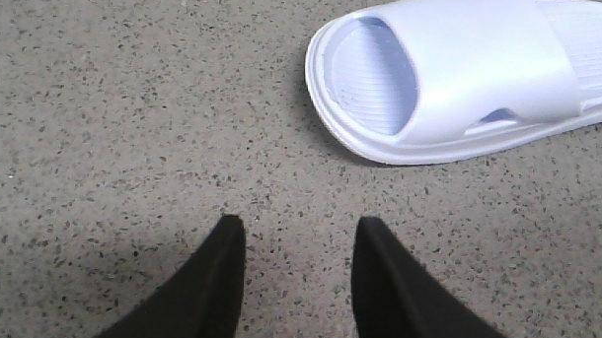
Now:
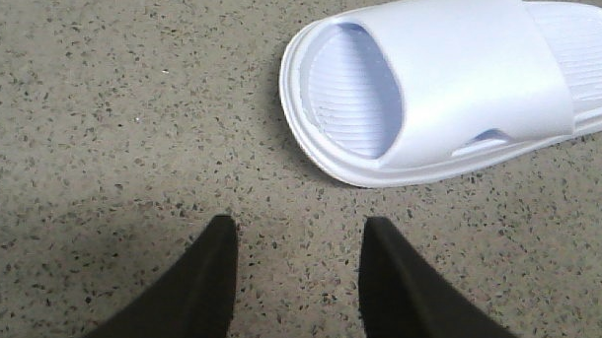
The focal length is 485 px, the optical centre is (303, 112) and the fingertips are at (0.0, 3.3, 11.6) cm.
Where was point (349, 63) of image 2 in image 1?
[369, 54]
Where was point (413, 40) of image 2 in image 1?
[427, 29]
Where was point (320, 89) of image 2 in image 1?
[342, 75]
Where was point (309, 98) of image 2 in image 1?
[332, 81]
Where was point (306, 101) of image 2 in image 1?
[329, 83]
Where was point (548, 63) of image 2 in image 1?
[554, 48]
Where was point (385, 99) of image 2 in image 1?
[402, 86]
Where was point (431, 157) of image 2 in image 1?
[446, 134]
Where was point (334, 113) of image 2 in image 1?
[355, 96]
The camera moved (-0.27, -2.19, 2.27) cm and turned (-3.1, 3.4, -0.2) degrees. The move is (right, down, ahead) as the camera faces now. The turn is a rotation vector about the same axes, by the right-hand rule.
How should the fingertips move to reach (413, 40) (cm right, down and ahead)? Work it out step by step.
Match in image 1: (427, 29)
Lens distortion: small
With the camera's turn undone = (427, 29) rotated by (3.1, -3.4, 0.2) degrees = (398, 3)
Shift in y = 3 - 40 = -37 px
Pixels from centre = 3 - 112 = -109 px
Depth = (focal length * move down - pixels from centre * move ahead) / shift = (485 * (-2.19) - (-109) * 2.27) / (-37) = (-1062.15 - (-247.43)) / (-37) = -814.72 / (-37) = 22.0 cm
Right of the camera = (x - centre x) * depth / focal length = (413 - 303) * 22.0 / 485 = 5.0 cm
Down from the camera = (y - centre y) * depth / focal length = (40 - 112) * 22.0 / 485 = -3.3 cm
From the fingertips = (right, down, depth) - fingertips = (5.0, -3.3, 22.0) - (0.0, 3.3, 11.6) = (5.0, -6.6, 10.4) cm
Would the fingertips close on that exact spot? no
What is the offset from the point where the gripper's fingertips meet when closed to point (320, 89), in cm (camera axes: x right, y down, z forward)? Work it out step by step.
Match in image 1: (342, 75)
Lens distortion: small
With the camera's turn undone = (342, 75) rotated by (3.1, -3.4, 0.2) degrees = (313, 49)
Shift in y = 49 - 89 = -40 px
Pixels from centre = 49 - 112 = -63 px
Depth = (focal length * move down - pixels from centre * move ahead) / shift = (485 * (-2.19) - (-63) * 2.27) / (-40) = (-1062.15 - (-143.01)) / (-40) = -919.14 / (-40) = 23.0 cm
Right of the camera = (x - centre x) * depth / focal length = (320 - 303) * 23.0 / 485 = 0.8 cm
Down from the camera = (y - centre y) * depth / focal length = (89 - 112) * 23.0 / 485 = -1.1 cm
From the fingertips = (right, down, depth) - fingertips = (0.8, -1.1, 23.0) - (0.0, 3.3, 11.6) = (0.8, -4.4, 11.4) cm
Would the fingertips close on that exact spot? no
